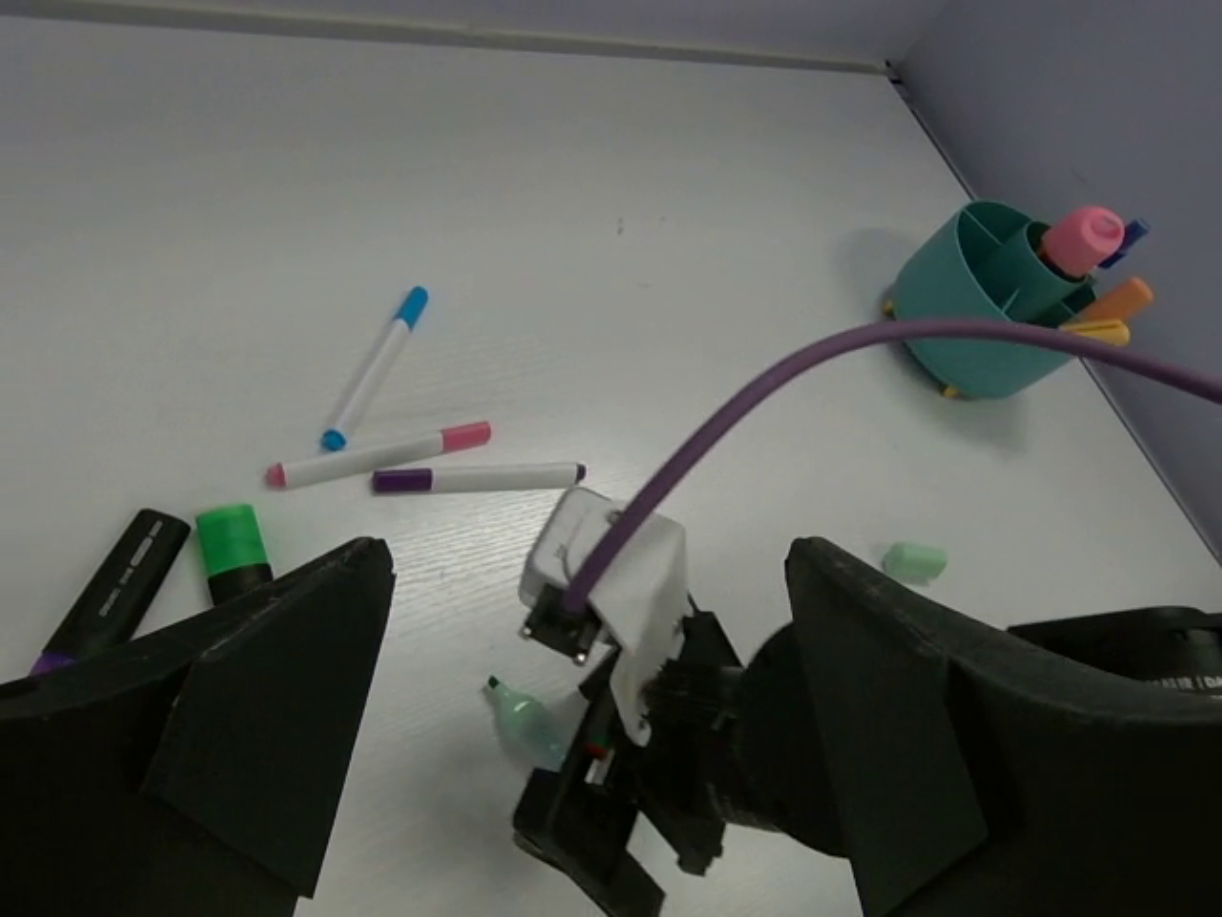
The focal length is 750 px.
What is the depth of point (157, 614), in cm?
33.5
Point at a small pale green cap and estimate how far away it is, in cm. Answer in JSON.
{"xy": [915, 558], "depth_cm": 50.7}
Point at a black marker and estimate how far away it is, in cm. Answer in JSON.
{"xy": [115, 585], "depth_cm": 32.1}
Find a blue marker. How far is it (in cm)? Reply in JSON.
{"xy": [377, 367], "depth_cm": 42.5}
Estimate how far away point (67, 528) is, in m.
0.34
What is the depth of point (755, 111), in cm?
70.6
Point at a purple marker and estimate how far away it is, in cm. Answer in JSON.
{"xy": [478, 478], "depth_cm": 42.0}
